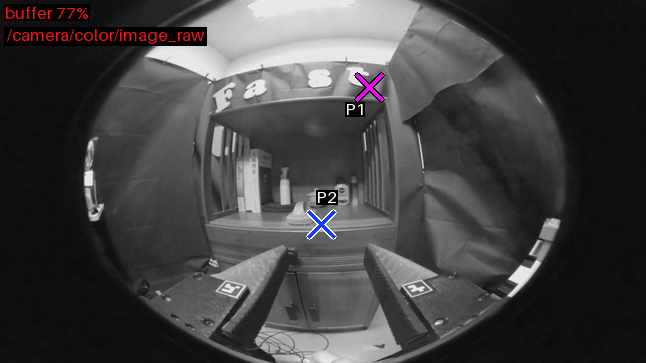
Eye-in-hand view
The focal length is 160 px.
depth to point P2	43.4 cm
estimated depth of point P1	112.2 cm
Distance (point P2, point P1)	133.1 cm
